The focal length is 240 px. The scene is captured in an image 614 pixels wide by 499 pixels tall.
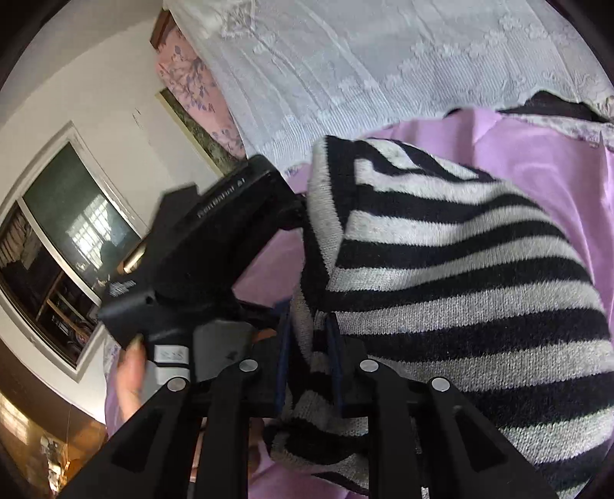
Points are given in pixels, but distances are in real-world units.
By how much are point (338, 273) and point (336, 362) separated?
0.155 feet

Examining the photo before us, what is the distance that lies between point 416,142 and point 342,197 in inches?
11.43

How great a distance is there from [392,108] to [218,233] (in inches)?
22.20

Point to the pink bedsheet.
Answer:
(553, 169)

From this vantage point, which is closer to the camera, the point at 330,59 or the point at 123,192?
the point at 330,59

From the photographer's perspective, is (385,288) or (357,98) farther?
(357,98)

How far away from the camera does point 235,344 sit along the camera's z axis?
0.117 m

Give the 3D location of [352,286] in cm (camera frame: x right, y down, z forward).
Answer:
(2.2, 1.2, 11.6)

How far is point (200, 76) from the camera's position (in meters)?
0.842

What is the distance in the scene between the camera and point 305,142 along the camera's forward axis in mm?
622

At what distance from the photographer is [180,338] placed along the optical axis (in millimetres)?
110

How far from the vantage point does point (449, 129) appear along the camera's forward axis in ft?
1.015

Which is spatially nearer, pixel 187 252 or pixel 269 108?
pixel 187 252

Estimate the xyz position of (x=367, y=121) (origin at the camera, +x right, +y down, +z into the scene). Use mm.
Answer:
(151, -356, 514)

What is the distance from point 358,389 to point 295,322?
57mm

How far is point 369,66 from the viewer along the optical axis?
0.399 meters

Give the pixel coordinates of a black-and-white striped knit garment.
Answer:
(453,276)

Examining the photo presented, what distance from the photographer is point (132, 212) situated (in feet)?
3.572

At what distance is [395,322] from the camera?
0.106 metres

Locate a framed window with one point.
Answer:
(65, 238)
